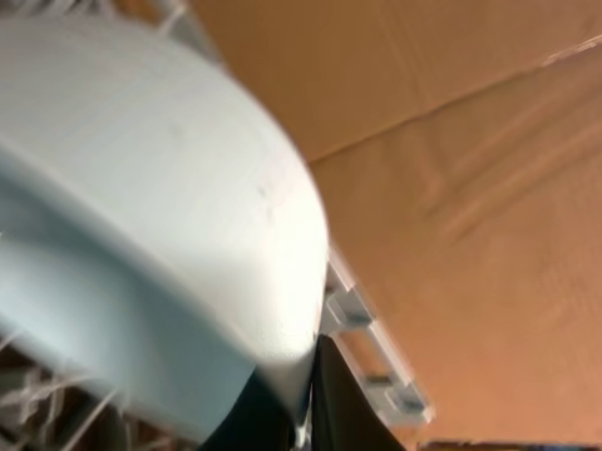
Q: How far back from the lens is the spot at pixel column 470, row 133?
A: 0.274 metres
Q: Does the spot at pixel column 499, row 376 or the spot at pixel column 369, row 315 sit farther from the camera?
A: The spot at pixel column 499, row 376
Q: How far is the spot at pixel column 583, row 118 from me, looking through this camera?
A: 0.247 metres
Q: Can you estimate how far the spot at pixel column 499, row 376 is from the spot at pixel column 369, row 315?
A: 0.217 metres
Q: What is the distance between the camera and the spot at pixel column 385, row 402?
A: 0.314 metres
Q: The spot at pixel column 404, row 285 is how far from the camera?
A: 0.375 metres
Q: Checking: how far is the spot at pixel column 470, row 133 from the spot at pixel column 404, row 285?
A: 0.155 metres
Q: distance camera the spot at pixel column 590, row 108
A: 0.243 metres
